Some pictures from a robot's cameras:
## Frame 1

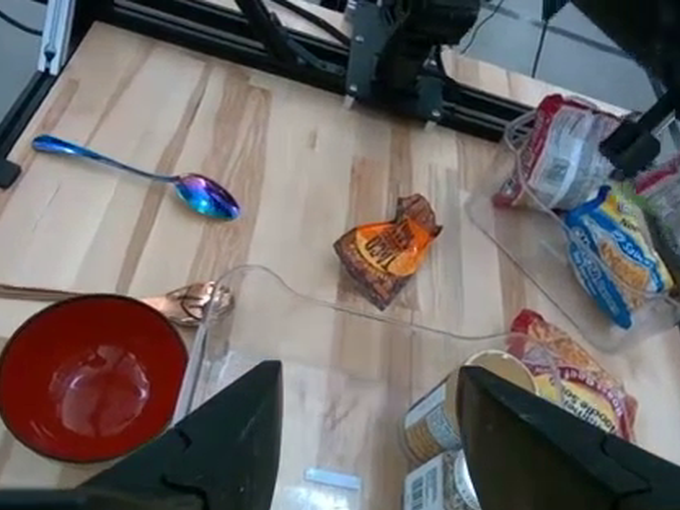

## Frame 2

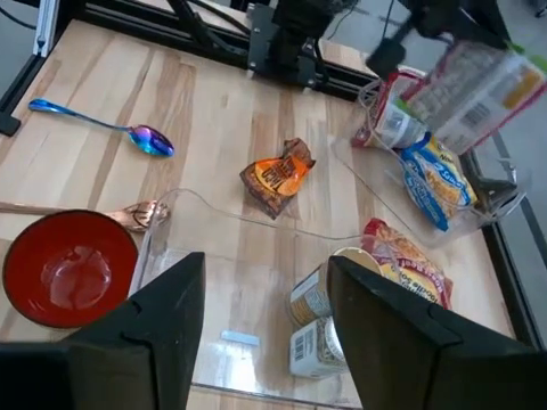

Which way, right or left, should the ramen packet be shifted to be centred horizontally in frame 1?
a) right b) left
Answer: b)
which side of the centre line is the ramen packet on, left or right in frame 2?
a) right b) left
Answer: a)
